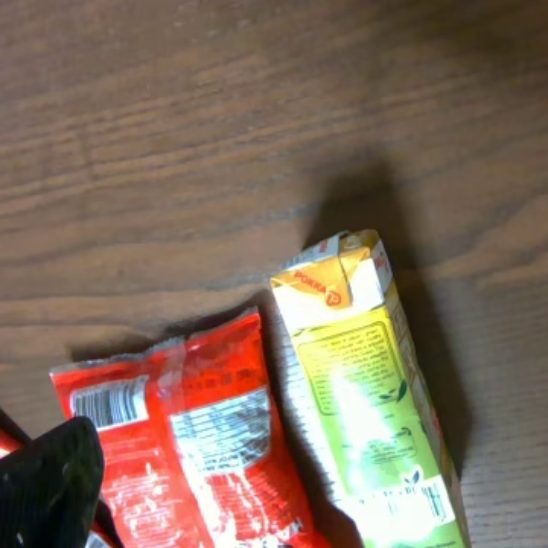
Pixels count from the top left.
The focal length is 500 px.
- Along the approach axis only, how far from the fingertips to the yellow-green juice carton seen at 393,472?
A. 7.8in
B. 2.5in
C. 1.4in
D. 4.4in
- B
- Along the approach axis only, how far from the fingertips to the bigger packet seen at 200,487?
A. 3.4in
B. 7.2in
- A
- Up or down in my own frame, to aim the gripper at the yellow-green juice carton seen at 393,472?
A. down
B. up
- A
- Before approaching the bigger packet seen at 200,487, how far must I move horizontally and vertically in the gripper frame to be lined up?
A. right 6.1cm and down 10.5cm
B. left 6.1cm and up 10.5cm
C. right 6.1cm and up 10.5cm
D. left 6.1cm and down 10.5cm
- D
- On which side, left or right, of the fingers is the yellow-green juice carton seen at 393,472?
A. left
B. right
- B
